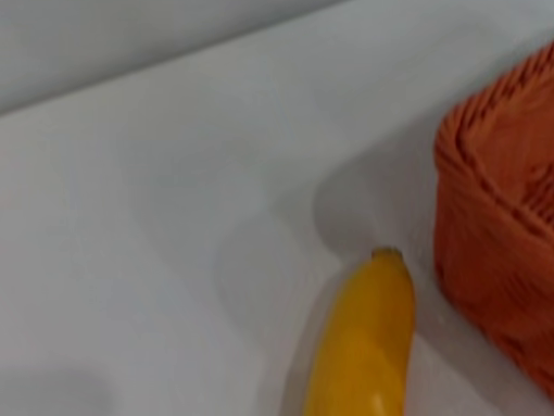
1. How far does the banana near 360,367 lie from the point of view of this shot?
Approximately 0.259 metres.
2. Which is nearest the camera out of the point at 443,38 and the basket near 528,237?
The basket near 528,237.
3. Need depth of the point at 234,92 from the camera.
Approximately 0.380 metres.
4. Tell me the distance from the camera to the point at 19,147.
Approximately 0.326 metres.
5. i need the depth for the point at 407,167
Approximately 0.378 metres.
